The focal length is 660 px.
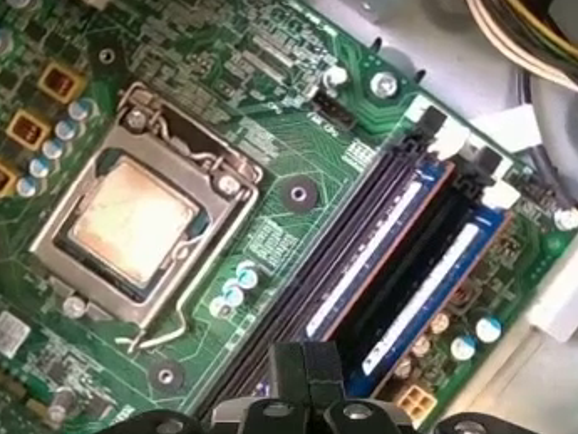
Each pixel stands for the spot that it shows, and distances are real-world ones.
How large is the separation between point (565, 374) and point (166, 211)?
0.152 meters

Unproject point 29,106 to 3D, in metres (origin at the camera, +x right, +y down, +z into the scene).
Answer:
(-0.083, -0.035, 0.206)

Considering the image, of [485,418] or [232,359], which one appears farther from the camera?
[232,359]

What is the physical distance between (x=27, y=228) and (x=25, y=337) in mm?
37

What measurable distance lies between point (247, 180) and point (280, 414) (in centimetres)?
9.9

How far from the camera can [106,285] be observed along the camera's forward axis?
0.211m

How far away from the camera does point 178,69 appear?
20.7 centimetres

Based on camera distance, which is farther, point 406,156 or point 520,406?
point 520,406

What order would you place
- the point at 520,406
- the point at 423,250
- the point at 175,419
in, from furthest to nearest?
the point at 520,406 > the point at 423,250 > the point at 175,419

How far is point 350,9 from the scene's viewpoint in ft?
0.701

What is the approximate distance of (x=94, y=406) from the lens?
0.220 meters

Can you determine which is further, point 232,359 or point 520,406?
point 520,406

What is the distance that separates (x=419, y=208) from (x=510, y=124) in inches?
2.03

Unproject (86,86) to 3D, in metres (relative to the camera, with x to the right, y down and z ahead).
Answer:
(-0.065, -0.042, 0.206)

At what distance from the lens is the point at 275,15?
0.205 meters

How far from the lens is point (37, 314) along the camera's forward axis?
21.7 centimetres

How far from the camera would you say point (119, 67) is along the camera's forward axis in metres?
0.206

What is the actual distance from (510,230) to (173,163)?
0.360 feet

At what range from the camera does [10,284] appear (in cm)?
21.5

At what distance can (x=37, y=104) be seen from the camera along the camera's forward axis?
206mm

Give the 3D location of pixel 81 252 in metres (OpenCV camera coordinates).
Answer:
(-0.067, 0.011, 0.211)

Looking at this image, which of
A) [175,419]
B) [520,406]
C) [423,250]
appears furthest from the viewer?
[520,406]
